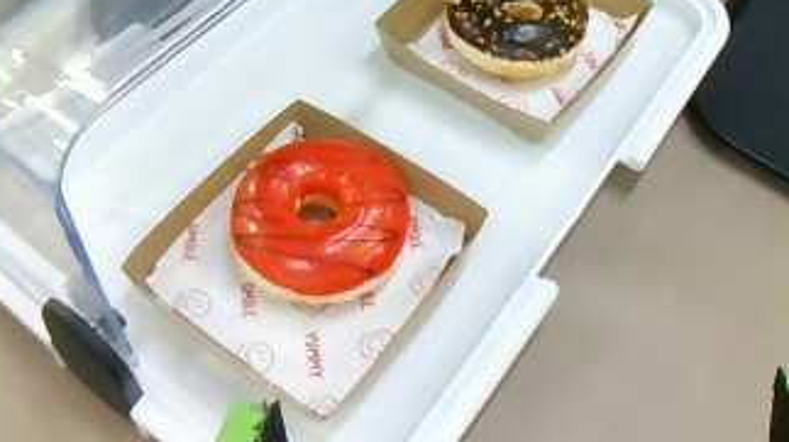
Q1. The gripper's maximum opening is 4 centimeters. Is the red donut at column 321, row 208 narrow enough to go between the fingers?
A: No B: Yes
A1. A: No

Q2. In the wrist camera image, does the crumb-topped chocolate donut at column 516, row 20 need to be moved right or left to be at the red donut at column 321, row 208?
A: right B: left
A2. B: left

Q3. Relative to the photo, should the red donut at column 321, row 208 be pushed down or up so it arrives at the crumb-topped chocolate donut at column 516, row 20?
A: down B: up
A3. B: up

